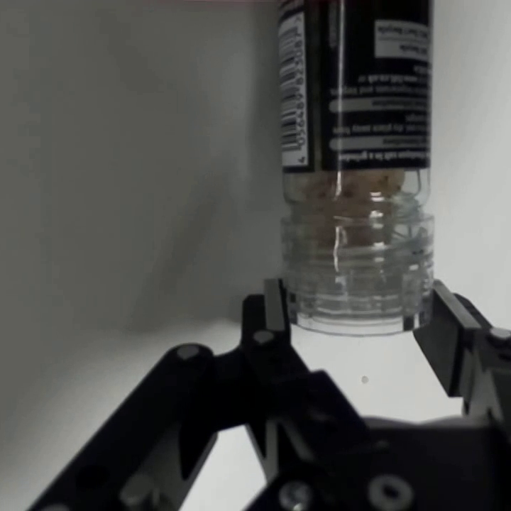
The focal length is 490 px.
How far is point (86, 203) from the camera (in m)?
0.136
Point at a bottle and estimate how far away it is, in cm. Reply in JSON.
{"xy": [356, 85], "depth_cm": 11.9}
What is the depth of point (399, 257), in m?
0.132
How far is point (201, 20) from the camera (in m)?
0.140
